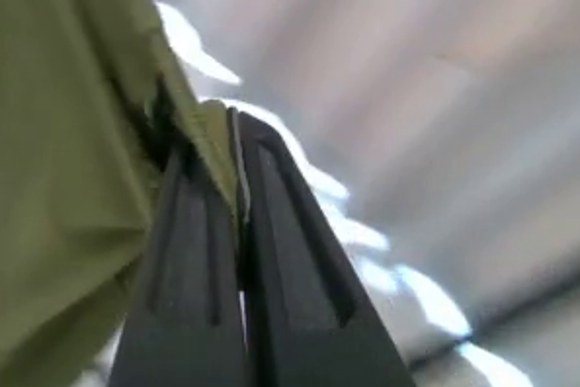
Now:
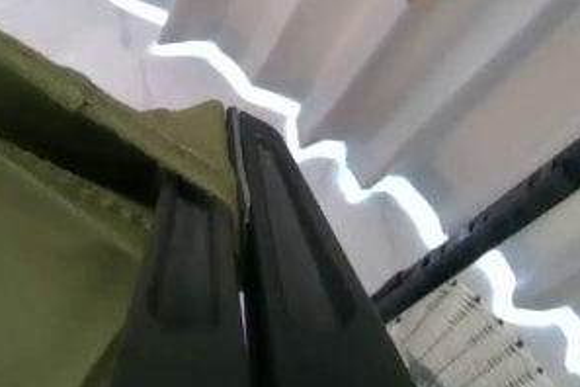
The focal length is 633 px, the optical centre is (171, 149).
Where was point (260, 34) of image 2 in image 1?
[311, 105]
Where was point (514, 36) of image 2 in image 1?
[559, 149]
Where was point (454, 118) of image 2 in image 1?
[487, 220]
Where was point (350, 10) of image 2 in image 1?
[402, 97]
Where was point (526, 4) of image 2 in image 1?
[575, 121]
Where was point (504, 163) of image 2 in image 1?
[531, 274]
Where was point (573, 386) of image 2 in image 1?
out of view
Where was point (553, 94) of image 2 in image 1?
out of view
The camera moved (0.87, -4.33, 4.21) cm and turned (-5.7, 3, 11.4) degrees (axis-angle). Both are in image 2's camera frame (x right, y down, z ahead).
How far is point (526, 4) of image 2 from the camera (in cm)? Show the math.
Match in image 1: (575, 121)
Lens distortion: too large to triangulate
Depth ≈ 105.4 cm
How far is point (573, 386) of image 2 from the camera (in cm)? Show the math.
Match in image 1: out of view, so can't triangulate
Depth ≈ 131.2 cm
